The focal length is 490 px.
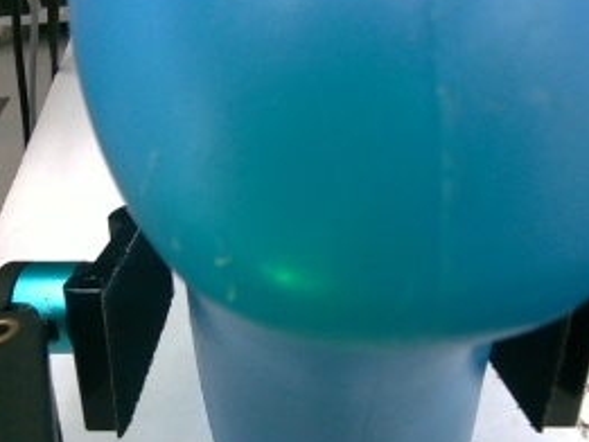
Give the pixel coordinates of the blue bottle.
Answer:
(380, 134)

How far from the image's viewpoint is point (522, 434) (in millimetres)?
165

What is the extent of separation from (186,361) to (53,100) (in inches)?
8.94

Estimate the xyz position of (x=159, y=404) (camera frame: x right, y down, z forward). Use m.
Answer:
(-0.047, 0.064, 0.170)

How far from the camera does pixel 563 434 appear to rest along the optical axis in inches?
6.52

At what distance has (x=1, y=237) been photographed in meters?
0.226

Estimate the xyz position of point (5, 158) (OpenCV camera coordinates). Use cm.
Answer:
(-78.6, -16.8, 127.0)

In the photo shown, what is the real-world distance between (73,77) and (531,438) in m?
0.342

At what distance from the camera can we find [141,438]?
16.2 cm

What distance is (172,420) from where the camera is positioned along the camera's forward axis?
0.166 meters

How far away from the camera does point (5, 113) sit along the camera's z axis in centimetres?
142.7

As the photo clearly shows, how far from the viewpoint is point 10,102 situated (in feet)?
4.848

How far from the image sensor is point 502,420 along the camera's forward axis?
0.552 ft
